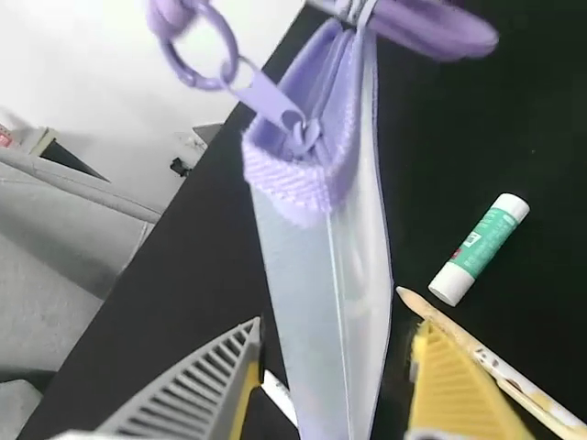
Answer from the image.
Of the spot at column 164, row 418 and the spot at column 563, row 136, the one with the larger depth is the spot at column 563, row 136.
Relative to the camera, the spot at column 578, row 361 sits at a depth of 8.7 inches.
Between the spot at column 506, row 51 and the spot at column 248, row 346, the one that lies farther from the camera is the spot at column 506, row 51.
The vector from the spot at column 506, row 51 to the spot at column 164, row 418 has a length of 15.5 inches.
